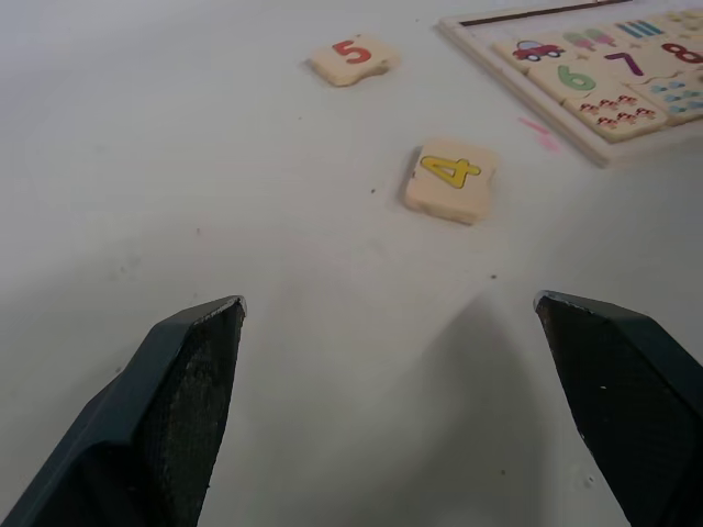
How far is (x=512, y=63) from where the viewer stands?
0.714ft

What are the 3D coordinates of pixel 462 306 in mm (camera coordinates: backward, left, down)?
(-124, -31, 14)

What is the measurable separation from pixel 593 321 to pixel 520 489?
4.2 cm

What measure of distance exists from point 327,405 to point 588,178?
0.437 ft

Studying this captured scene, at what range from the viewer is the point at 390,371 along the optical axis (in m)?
0.110

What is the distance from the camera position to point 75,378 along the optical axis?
0.105 metres

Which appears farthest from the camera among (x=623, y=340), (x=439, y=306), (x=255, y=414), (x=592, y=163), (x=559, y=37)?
(x=559, y=37)

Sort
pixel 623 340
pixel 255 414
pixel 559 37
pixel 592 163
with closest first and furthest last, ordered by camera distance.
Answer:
pixel 623 340
pixel 255 414
pixel 592 163
pixel 559 37

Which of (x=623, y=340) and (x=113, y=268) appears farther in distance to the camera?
(x=113, y=268)

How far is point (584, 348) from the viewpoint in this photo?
0.083 meters

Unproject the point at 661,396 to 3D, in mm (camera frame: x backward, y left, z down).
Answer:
(-62, -45, 20)

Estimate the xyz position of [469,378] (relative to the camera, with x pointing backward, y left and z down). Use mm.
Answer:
(-110, -30, 31)

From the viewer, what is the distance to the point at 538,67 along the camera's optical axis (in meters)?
0.214

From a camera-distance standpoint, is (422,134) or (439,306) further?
(422,134)

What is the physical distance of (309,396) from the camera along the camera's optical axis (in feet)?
0.344

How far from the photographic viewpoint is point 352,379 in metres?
0.108

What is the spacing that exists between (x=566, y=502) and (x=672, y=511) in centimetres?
3.6

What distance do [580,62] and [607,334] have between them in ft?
0.648

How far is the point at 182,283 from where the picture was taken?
124 mm

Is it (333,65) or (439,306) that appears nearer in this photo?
(439,306)

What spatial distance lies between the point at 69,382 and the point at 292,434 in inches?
2.20

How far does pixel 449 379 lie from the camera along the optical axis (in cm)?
11.0

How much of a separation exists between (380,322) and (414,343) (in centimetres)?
1.1
